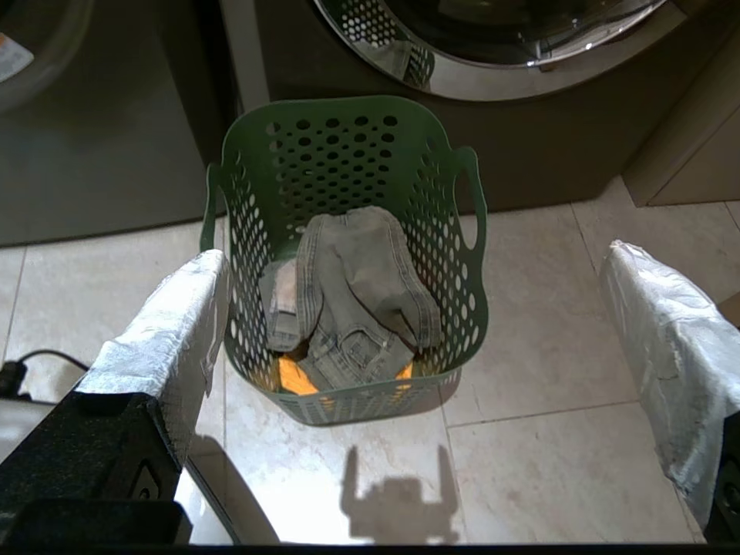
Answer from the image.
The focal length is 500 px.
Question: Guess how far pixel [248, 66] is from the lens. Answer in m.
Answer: 0.643 m.

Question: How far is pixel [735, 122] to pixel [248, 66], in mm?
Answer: Roughly 766 mm in a straight line.

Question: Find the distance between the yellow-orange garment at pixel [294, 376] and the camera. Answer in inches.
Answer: It's about 30.4 in away.

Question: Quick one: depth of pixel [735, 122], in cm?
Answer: It's 79.9 cm away.

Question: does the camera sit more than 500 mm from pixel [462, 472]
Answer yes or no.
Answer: yes

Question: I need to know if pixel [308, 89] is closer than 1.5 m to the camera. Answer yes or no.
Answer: yes

